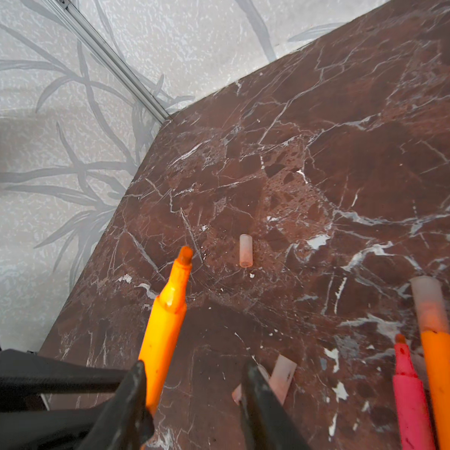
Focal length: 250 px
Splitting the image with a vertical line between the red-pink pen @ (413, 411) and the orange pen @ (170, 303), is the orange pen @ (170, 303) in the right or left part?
left

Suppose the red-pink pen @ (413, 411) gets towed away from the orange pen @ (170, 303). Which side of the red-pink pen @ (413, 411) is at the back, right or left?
left

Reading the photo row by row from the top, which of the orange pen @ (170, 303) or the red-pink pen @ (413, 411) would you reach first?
the orange pen

